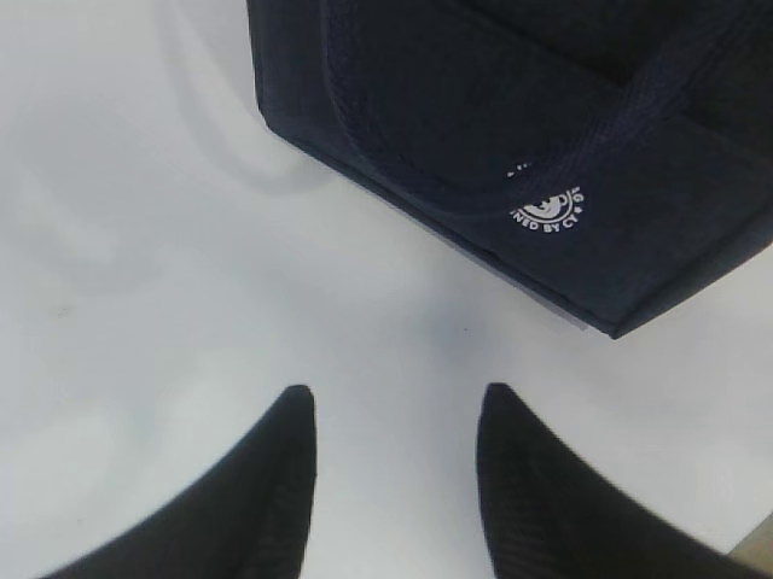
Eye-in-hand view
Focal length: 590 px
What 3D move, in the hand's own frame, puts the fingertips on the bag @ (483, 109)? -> 3.3 cm right, 5.2 cm up, 13.2 cm forward
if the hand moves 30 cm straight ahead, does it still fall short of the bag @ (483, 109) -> No
